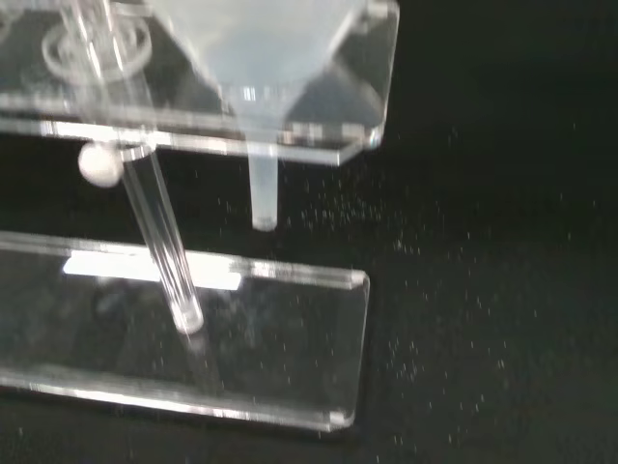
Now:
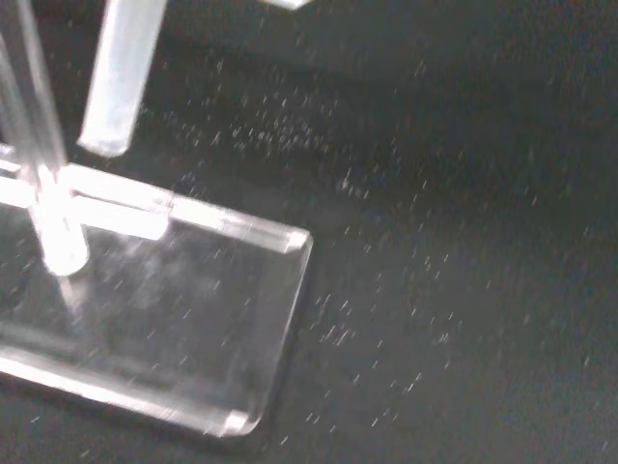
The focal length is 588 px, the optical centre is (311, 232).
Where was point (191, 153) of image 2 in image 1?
[272, 236]
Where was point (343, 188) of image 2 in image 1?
[399, 247]
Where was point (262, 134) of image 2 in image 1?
[324, 212]
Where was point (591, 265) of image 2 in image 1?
out of view
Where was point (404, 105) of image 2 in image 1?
[443, 167]
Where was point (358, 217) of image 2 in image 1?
[415, 271]
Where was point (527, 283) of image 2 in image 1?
[571, 311]
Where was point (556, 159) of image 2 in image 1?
[587, 194]
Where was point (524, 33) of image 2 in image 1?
[546, 81]
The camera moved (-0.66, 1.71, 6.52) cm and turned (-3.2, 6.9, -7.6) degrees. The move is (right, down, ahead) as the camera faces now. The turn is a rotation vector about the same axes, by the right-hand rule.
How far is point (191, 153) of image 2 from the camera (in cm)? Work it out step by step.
In image 1: (272, 236)
Lens distortion: small
With the camera's turn undone = (272, 236) rotated by (3.2, -6.9, 7.6) degrees = (202, 193)
Disparity in y = 193 - 153 = 40 px
Pixels from centre = 193 - 232 = -39 px
Depth = (focal length * move down - pixels from centre * move ahead) / disparity = (588 * 1.71 - (-39) * 6.52) / 40 = (1005.48 - (-254.28)) / 40 = 1259.76 / 40 = 31.5 cm
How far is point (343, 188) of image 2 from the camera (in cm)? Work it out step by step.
In image 1: (399, 247)
Lens distortion: small
With the camera's turn undone = (399, 247) rotated by (3.2, -6.9, 7.6) degrees = (327, 221)
Disparity in y = 221 - 188 = 33 px
Pixels from centre = 221 - 232 = -11 px
Depth = (focal length * move down - pixels from centre * move ahead) / disparity = (588 * 1.71 - (-11) * 6.52) / 33 = (1005.48 - (-71.72)) / 33 = 1077.2 / 33 = 32.6 cm
